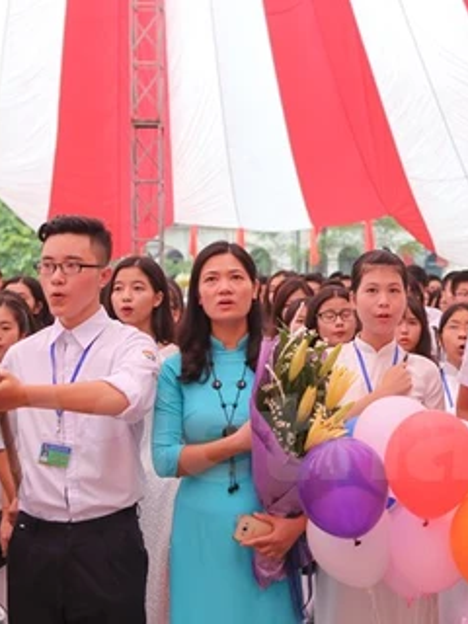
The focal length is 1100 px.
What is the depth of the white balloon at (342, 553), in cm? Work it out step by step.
Opposite edges: (308, 546), (388, 546)
Real span ≈ 18.8 cm
Span in pixels = 388 - 308 = 80 px
Depth = focal length · real span / span in pixels = 1100 · 18.8 / 80 = 258.5 cm
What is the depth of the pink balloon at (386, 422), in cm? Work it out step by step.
Opposite edges: (418, 400), (374, 452)
Real span ≈ 16.1 cm
Span in pixels = √((418 - 374)² + (452 - 400)²) = 68 px
Depth = focal length · real span / span in pixels = 1100 · 16.1 / 68 = 260.4 cm
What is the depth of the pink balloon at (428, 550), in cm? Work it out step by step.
Opposite edges: (396, 506), (452, 586)
Real span ≈ 23.3 cm
Span in pixels = √((452 - 396)² + (586 - 506)²) = 98 px
Depth = focal length · real span / span in pixels = 1100 · 23.3 / 98 = 261.5 cm
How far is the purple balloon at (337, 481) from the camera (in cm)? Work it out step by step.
Opposite edges: (344, 435), (344, 538)
Real span ≈ 23.1 cm
Span in pixels = 538 - 435 = 103 px
Depth = focal length · real span / span in pixels = 1100 · 23.1 / 103 = 246.7 cm
